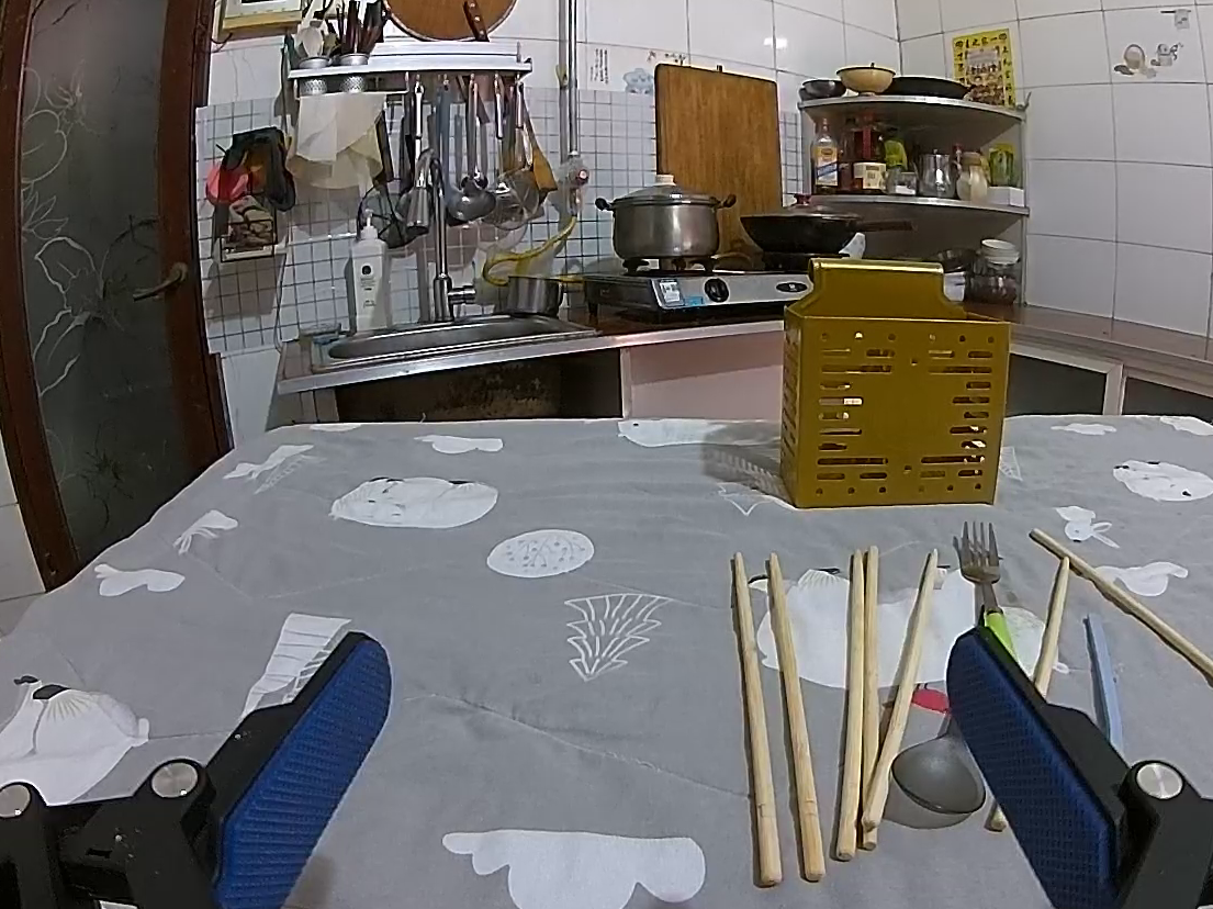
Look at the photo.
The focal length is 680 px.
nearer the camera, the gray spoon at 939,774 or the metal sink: The gray spoon
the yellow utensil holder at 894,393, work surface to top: 144 mm
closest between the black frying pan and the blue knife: The blue knife
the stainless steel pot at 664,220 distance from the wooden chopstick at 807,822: 1397 mm
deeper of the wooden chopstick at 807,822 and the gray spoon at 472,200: The gray spoon
